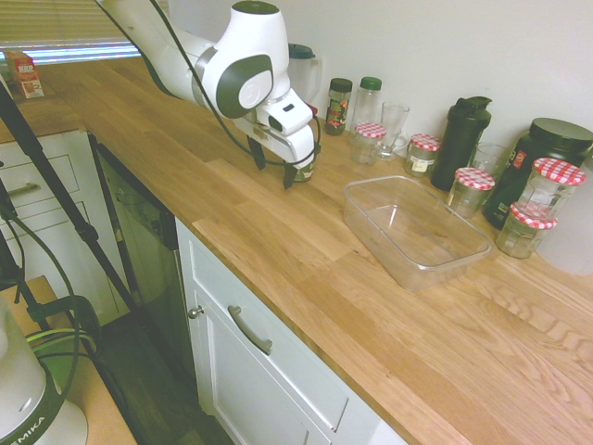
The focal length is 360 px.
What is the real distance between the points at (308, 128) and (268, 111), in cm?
7.4
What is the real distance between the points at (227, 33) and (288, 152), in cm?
21.8
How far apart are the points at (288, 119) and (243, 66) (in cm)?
12.8
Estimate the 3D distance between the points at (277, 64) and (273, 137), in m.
0.14
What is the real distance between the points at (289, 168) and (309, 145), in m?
0.08
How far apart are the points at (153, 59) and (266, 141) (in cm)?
23.8
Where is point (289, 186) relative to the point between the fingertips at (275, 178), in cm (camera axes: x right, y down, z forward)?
3.1, 2.1, -3.3
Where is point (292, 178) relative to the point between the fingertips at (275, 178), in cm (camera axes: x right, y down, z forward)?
3.7, 0.6, -5.1
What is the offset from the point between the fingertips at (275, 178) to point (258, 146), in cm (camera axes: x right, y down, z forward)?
-3.2, -6.3, -3.5
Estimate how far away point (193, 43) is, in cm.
50.9
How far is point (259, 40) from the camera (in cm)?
50.5
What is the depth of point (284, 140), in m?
0.64
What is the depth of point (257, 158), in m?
0.77
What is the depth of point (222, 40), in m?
0.49
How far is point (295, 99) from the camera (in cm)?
61.3
